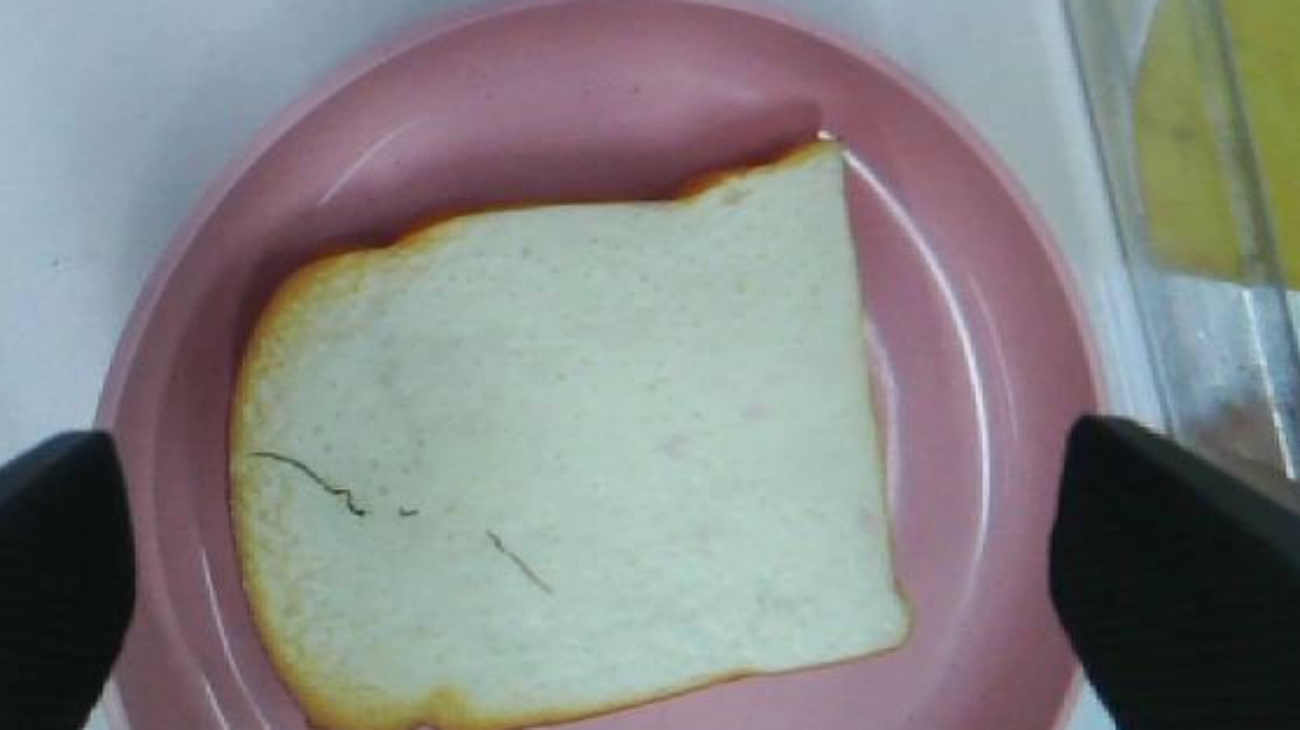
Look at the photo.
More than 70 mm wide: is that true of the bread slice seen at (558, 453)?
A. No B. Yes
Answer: B
